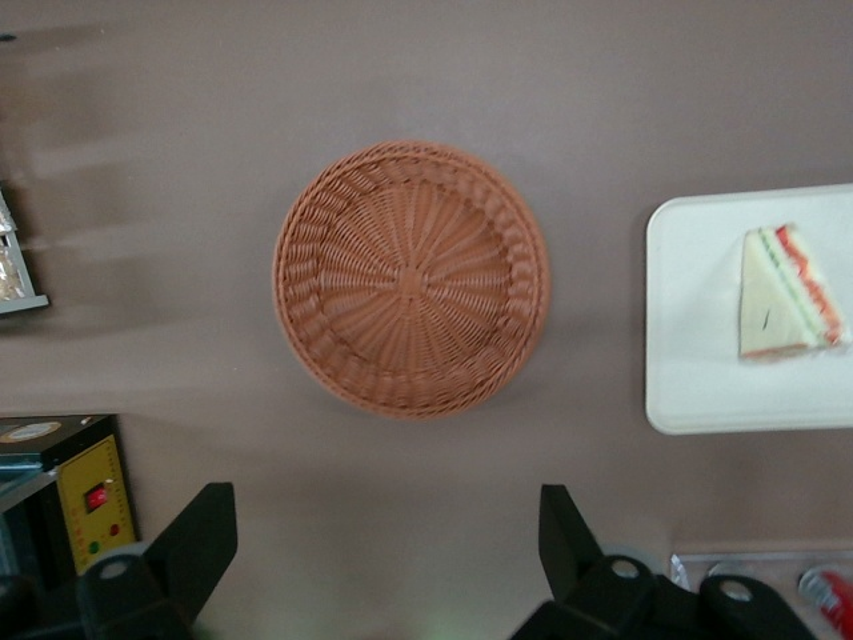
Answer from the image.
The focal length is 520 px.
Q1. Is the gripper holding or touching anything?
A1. No, the gripper's jaws are open and hold nothing.

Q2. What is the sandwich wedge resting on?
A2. The sandwich wedge is on a white tray.

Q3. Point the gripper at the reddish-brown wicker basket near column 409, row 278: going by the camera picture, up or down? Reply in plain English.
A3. Up, in its own frame.

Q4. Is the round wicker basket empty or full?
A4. It is empty.

